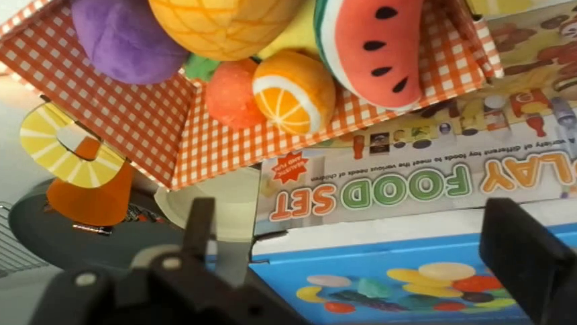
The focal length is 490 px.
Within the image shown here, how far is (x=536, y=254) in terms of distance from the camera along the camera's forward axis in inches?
5.28

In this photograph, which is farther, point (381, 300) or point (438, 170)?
point (381, 300)

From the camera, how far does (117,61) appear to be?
12.21 inches

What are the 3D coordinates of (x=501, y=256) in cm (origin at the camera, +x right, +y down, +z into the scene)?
(6.3, 2.8, 15.2)

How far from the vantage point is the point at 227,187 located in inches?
21.68

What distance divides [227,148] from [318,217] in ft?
0.31

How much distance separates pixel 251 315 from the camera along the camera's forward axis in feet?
0.30

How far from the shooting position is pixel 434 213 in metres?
0.29

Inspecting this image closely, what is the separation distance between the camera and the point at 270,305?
9.4 cm

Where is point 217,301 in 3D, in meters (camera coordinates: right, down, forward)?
(-0.014, 0.027, 0.094)

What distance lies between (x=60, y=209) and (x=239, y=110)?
259 mm

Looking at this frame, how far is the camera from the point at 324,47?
0.841 feet

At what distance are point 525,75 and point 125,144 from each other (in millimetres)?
277

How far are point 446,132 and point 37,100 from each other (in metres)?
0.39

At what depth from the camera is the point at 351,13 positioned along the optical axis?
227 mm

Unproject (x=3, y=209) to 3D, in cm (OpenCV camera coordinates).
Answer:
(-38.8, 6.4, 64.3)

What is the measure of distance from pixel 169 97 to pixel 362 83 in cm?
18.3

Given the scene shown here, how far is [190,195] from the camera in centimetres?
55.0

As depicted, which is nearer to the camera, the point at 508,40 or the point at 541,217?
the point at 541,217

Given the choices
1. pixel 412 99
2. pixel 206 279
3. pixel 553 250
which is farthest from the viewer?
pixel 412 99

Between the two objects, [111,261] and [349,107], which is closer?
[349,107]

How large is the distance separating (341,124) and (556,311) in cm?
23.8

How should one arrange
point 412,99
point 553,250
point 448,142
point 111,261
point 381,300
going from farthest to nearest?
point 111,261, point 381,300, point 448,142, point 412,99, point 553,250
